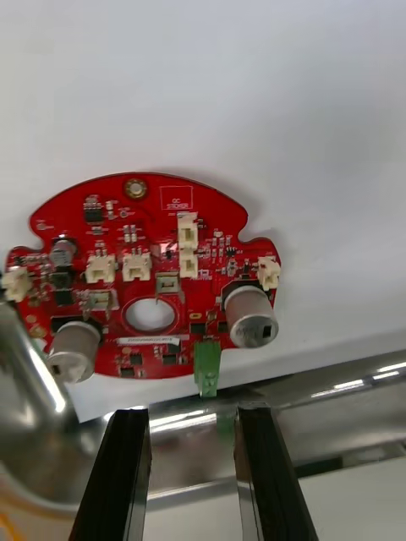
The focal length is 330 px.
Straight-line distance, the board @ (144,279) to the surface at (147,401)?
Approximately 7.6 centimetres.

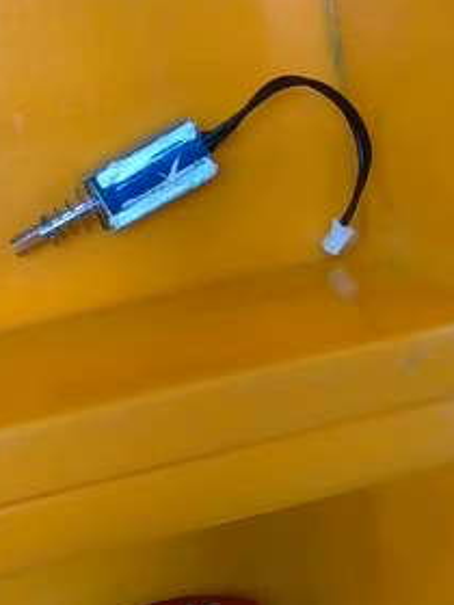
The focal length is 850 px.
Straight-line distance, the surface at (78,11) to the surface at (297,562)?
Approximately 16.4 centimetres.

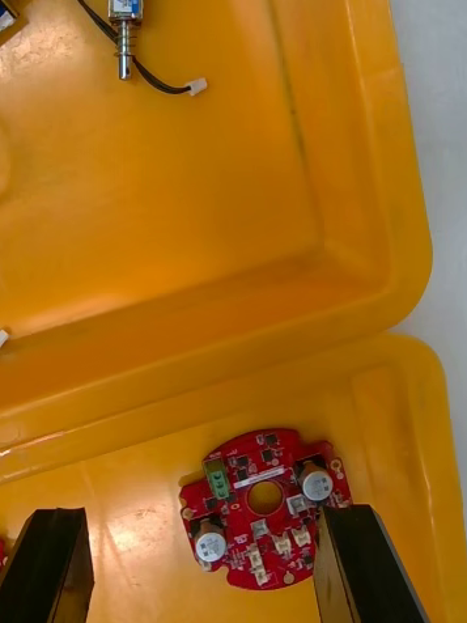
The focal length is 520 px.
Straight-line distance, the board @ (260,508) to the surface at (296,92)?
Approximately 21.6 centimetres.

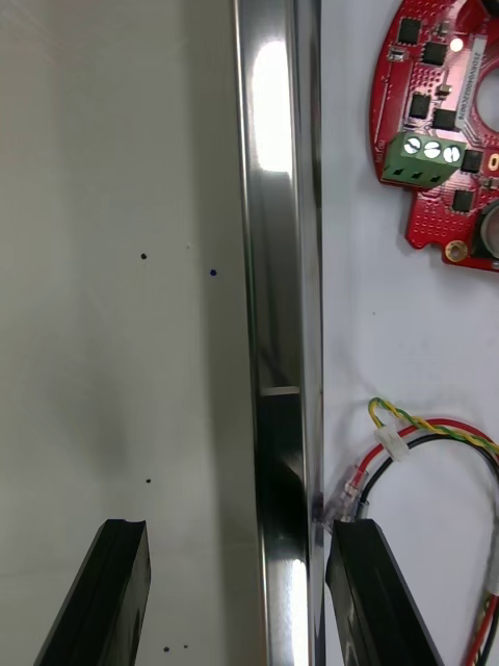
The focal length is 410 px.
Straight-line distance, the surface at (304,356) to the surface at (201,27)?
Approximately 9.0 centimetres.

